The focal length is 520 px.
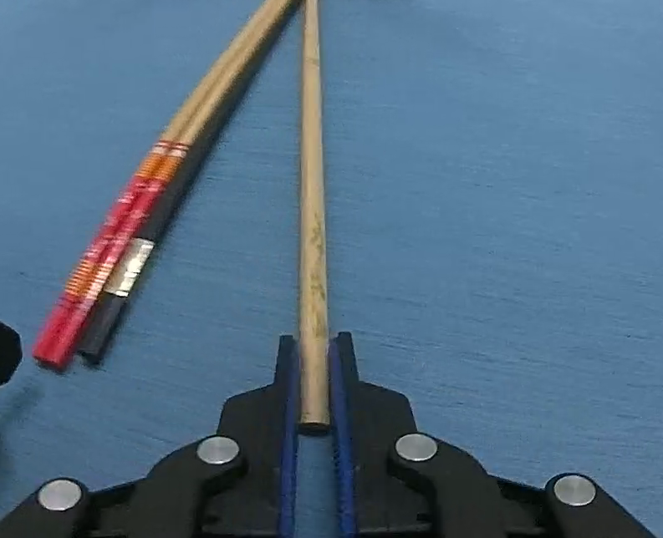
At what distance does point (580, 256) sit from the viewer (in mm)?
144

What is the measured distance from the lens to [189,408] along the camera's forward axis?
125mm

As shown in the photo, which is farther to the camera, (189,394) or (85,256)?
(85,256)

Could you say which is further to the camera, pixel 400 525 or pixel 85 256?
pixel 85 256

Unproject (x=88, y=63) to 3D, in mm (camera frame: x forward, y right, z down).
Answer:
(220, -121, -100)

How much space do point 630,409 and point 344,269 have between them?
3.52 inches

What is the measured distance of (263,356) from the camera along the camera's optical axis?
0.434 ft

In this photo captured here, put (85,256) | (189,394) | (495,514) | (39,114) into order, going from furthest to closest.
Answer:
(39,114) → (85,256) → (189,394) → (495,514)

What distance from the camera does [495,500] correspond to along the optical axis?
0.229 feet

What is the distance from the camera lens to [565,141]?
0.563 ft

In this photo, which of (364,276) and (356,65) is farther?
(356,65)

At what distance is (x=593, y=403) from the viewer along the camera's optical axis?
0.389ft

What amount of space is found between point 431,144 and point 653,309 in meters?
0.09

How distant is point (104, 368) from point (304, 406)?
5.7 centimetres

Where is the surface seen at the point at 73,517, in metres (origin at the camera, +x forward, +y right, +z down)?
(0.062, -0.037, 0.037)

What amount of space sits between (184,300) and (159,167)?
5.4 cm

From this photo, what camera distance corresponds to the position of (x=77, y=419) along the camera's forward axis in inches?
4.82

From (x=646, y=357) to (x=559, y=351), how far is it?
0.091 feet

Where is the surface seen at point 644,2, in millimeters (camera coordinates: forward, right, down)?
(241, 195, -157)

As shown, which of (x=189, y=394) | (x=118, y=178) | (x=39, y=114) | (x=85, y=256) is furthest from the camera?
(x=39, y=114)

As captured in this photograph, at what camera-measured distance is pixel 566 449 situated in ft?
0.37

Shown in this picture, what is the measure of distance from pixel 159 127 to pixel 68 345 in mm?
95

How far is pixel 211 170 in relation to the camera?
0.17 meters
